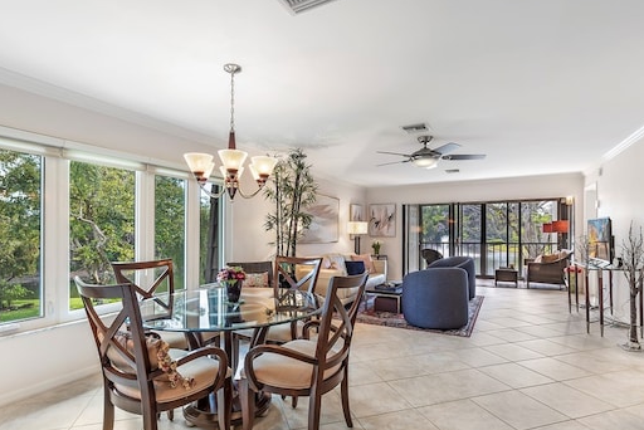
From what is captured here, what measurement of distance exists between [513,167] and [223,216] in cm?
545

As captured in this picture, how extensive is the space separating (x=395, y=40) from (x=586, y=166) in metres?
6.24

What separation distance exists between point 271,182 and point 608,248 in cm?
477

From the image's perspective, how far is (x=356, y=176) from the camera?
25.5 ft

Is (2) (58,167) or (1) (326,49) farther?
(2) (58,167)

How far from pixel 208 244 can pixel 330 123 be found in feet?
7.27

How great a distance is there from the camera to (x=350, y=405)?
250 centimetres

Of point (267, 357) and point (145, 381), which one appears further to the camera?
point (267, 357)

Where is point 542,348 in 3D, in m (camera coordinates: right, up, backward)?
(2.38, -1.45, -3.73)

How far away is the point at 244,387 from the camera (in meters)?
2.02

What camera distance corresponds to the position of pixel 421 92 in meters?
3.13

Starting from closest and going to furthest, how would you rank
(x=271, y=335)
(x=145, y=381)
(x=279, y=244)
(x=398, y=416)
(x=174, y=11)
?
(x=145, y=381) → (x=174, y=11) → (x=398, y=416) → (x=271, y=335) → (x=279, y=244)

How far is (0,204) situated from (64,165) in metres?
0.56

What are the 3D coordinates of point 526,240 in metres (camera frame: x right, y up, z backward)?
(4.90, -0.64, -8.46)

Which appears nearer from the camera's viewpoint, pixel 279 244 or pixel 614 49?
pixel 614 49

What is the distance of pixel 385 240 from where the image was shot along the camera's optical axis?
948cm

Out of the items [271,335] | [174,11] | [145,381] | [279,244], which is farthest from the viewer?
[279,244]

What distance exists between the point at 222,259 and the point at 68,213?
2012 millimetres

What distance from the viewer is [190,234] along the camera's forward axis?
169 inches

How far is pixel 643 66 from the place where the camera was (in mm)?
2705

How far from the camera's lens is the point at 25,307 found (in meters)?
2.79

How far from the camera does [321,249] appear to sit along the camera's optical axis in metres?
7.47

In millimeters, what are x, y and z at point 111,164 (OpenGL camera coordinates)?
(-2060, 489, -3441)
